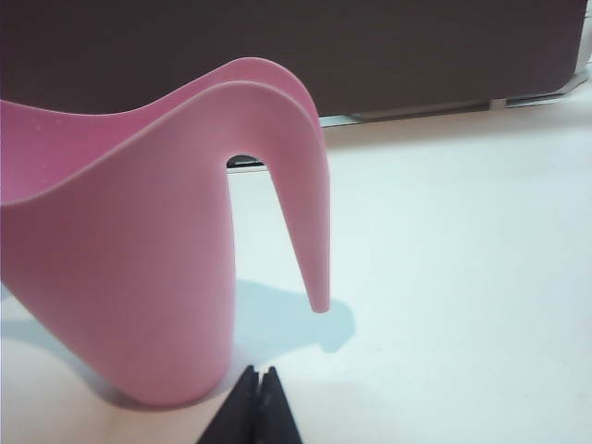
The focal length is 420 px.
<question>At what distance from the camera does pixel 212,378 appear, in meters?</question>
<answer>About 0.301 meters.</answer>
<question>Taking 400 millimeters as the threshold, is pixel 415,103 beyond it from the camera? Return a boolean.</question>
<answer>True</answer>
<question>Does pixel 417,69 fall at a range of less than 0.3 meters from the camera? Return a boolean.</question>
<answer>False</answer>
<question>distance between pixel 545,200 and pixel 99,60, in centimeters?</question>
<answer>About 67.5 centimeters.</answer>
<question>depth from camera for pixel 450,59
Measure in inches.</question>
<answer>About 25.2 inches.</answer>
